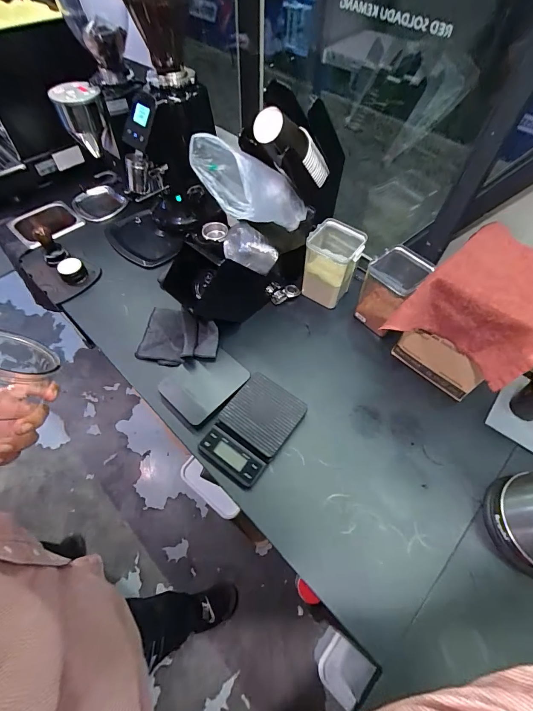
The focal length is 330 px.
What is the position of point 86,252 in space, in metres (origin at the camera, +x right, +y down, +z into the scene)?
(-0.486, -0.277, 0.887)

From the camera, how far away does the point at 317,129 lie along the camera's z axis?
60.9cm

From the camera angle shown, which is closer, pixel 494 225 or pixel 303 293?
pixel 494 225

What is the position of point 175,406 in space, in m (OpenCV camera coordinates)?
(-0.183, 0.102, 0.658)

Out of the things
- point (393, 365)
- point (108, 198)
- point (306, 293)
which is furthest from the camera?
point (108, 198)

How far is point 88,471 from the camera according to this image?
1.470 meters

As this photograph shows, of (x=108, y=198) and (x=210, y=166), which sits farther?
(x=108, y=198)

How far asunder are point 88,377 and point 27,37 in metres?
1.290

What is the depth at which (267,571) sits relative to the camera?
1.271 metres

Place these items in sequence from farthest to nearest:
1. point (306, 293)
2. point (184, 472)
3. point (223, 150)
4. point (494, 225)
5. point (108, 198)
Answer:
point (184, 472), point (108, 198), point (306, 293), point (494, 225), point (223, 150)

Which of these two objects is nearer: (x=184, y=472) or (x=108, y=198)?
(x=108, y=198)

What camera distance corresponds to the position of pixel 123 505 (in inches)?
55.21

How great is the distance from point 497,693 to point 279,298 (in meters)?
0.700

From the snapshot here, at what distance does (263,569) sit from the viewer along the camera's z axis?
4.188 ft

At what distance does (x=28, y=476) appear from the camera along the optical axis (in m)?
1.437

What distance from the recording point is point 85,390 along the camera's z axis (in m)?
1.636

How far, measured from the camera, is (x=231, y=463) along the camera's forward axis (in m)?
0.603

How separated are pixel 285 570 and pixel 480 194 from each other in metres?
1.338

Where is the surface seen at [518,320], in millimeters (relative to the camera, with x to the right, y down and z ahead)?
(373, -51, 486)

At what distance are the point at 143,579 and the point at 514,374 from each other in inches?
55.70

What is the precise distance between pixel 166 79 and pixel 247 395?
0.690 meters

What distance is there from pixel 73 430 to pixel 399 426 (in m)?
1.501

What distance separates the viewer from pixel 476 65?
0.760 m
